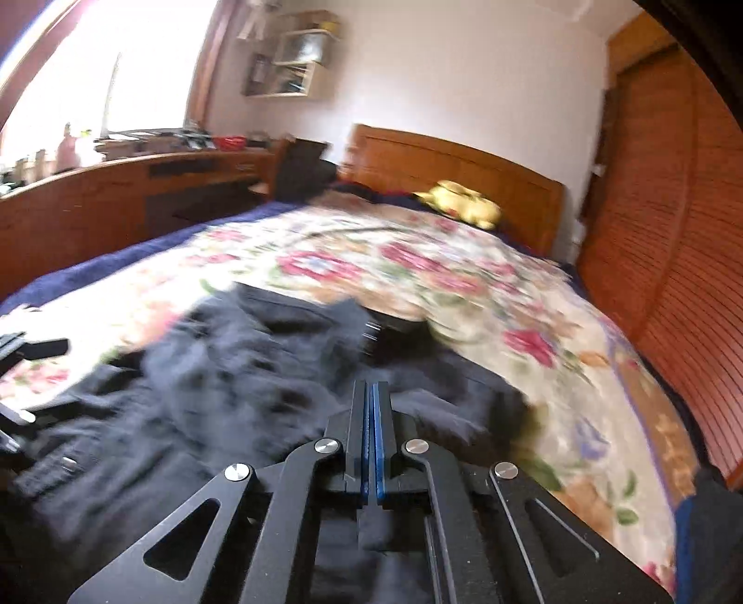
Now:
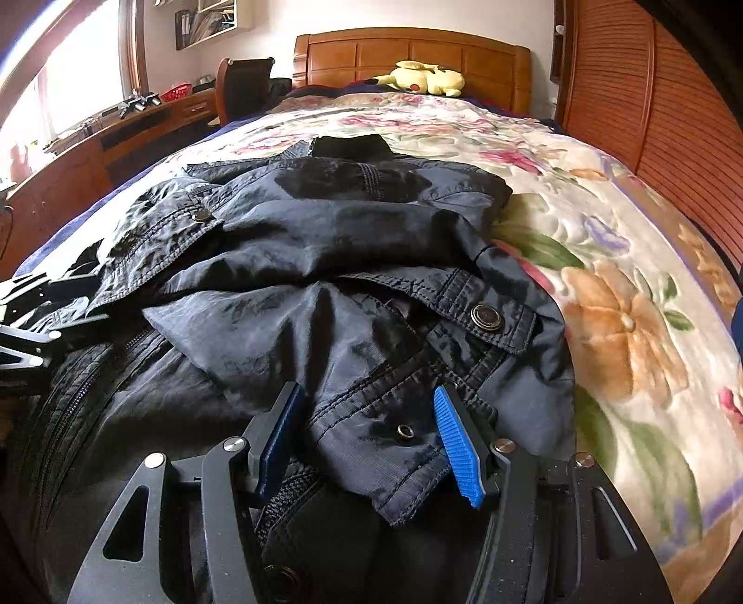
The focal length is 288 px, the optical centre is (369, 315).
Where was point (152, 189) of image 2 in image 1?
[210, 315]
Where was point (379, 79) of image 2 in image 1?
[420, 196]
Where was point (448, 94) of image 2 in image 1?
[482, 226]
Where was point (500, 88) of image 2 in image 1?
[529, 223]
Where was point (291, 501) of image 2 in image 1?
out of view
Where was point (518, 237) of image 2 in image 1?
[521, 464]
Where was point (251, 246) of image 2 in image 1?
hidden
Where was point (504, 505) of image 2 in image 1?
on the gripper
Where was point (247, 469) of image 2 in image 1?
on the gripper
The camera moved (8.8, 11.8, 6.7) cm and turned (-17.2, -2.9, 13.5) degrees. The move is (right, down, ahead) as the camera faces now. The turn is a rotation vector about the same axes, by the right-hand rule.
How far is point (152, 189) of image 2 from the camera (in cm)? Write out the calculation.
In image 1: (210, 315)
Lens distortion: too large to triangulate
Estimated depth ≈ 28.4 cm
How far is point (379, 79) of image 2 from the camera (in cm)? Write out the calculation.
In image 1: (420, 196)
Lens distortion: too large to triangulate
Estimated depth ≈ 109.2 cm
